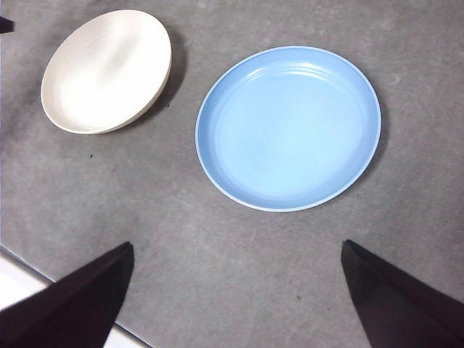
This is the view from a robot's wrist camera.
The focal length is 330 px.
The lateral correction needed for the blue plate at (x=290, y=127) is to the right.
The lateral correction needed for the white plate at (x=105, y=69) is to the left.
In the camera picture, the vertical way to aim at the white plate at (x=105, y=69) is up.
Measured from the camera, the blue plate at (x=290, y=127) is 14.8 inches away.
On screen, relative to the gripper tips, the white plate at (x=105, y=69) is higher.
